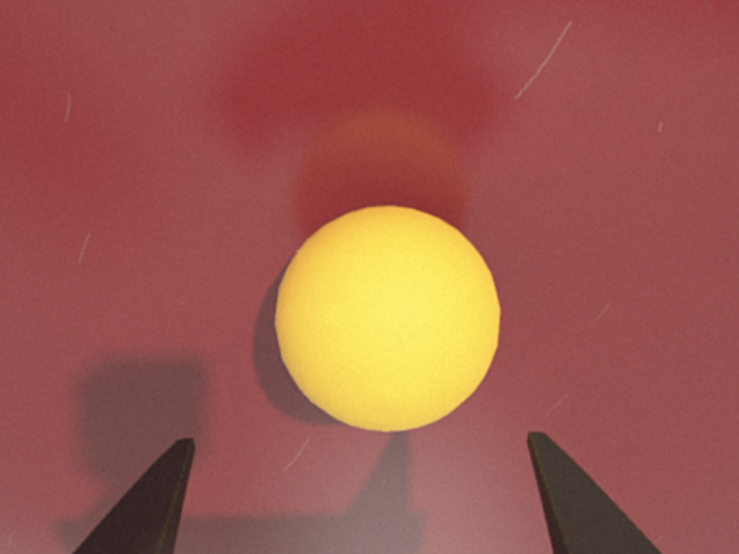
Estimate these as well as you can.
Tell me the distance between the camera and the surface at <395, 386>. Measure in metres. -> 0.139
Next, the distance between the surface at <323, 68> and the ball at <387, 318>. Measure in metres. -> 0.061
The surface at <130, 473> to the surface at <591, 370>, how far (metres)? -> 0.166
